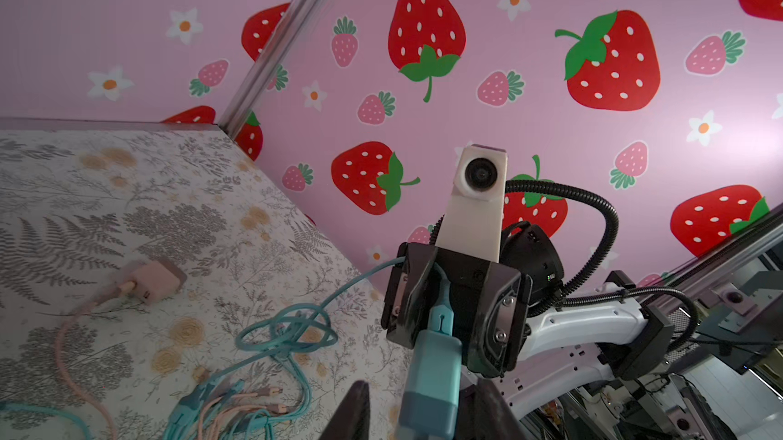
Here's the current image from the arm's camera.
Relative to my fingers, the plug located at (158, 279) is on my left.
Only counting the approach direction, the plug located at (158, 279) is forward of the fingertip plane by 243 mm.
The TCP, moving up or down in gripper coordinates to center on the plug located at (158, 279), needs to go 147 mm down.
